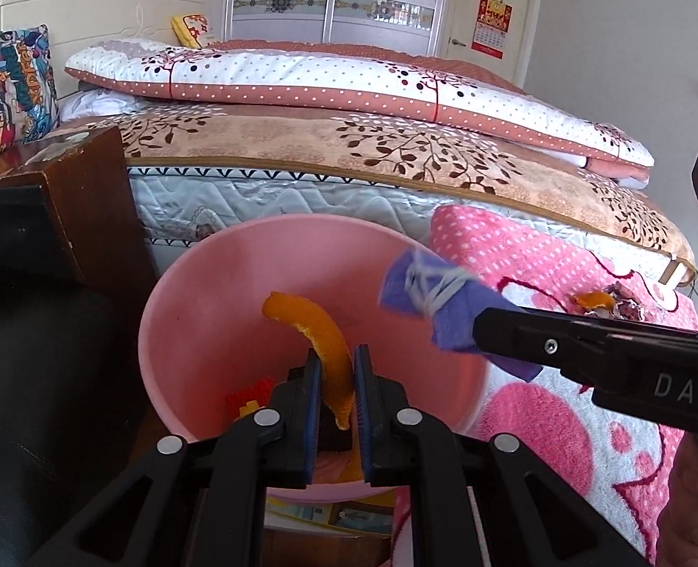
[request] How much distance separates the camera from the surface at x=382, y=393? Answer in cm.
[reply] 9.3cm
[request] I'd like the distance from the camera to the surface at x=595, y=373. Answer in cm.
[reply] 7.2cm
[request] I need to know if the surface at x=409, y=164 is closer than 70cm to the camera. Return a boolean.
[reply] true
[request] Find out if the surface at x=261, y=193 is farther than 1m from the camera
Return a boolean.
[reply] false
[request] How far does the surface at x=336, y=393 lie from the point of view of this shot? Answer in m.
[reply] 0.116m
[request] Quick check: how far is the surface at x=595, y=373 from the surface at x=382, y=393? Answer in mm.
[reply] 68mm
